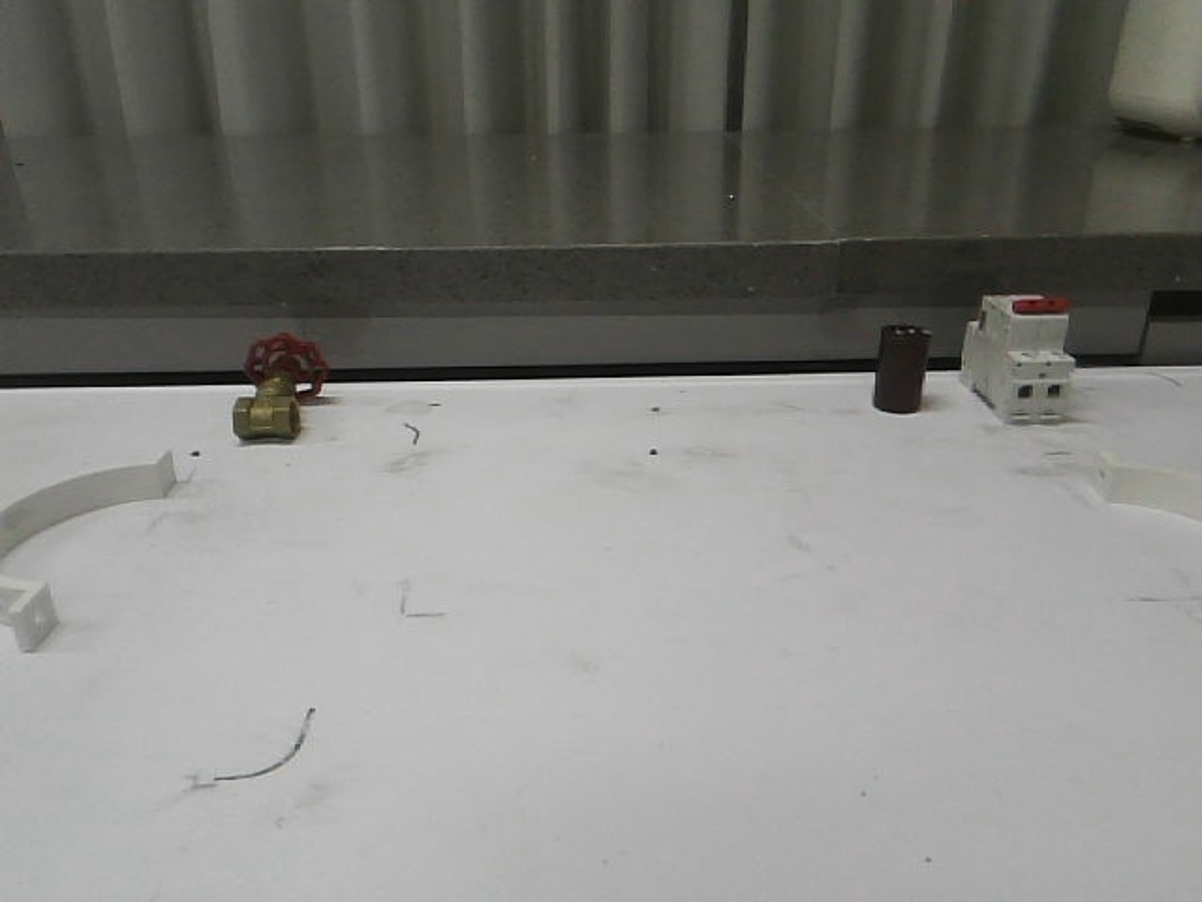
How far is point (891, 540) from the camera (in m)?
0.46
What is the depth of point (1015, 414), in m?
0.57
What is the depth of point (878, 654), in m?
0.38
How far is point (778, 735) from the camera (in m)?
0.33
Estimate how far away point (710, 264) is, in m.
0.62
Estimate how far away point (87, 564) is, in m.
0.44
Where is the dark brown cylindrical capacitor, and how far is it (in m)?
(902, 352), 0.575 m
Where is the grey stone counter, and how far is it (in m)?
(123, 218), 1.326 m
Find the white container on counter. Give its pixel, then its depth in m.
(1155, 77), 1.014 m
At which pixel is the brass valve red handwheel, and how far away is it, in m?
(288, 369), 0.600 m
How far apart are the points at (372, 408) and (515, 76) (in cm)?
79.0
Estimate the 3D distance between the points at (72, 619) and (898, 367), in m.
0.47
